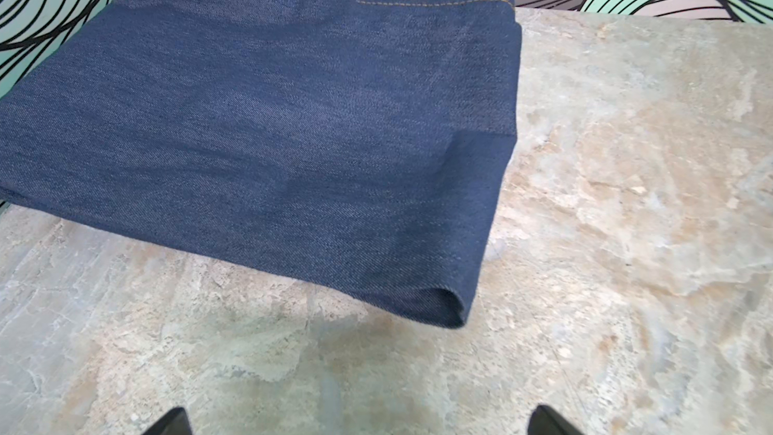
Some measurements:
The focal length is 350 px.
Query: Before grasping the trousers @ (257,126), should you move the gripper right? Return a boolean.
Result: False
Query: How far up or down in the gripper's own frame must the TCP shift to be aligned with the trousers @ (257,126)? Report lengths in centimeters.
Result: Up: 3.5 centimeters
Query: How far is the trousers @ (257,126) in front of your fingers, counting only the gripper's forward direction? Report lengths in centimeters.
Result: 16.2 centimeters
